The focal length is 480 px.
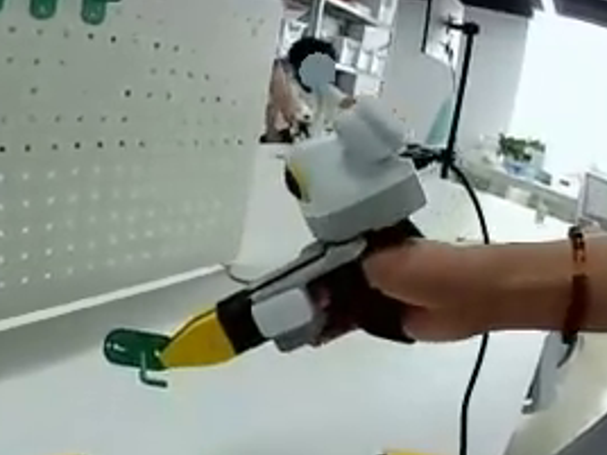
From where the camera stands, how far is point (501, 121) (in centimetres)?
532.8

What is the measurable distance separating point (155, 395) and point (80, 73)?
293mm

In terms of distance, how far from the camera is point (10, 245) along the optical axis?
37.6cm

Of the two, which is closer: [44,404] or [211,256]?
[44,404]

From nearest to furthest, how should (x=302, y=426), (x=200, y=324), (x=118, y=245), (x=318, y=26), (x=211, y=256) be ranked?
(x=200, y=324), (x=302, y=426), (x=118, y=245), (x=211, y=256), (x=318, y=26)

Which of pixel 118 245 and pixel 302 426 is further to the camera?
pixel 118 245

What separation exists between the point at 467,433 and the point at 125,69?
1.565 feet

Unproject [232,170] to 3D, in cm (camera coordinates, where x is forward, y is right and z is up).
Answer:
(60.3, -9.0, 7.2)

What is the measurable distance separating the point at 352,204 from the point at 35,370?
0.30m

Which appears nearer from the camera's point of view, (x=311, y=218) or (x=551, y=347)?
(x=311, y=218)

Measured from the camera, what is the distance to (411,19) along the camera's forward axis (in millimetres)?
5426

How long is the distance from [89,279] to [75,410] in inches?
6.97

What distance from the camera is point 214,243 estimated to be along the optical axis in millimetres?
621

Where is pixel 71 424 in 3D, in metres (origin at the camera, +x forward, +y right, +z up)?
(0.310, -0.171, -0.151)

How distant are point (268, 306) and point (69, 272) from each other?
11.30 inches

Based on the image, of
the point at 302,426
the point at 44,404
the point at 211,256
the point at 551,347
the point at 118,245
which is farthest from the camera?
the point at 551,347

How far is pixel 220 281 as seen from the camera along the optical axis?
0.62 metres

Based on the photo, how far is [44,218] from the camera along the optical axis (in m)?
0.40

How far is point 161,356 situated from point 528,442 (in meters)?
1.83

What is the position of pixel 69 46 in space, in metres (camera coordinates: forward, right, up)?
(0.362, -0.200, 0.162)

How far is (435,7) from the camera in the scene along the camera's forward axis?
187.6cm

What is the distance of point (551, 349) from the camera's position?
3.230 ft

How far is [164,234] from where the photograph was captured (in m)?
0.54
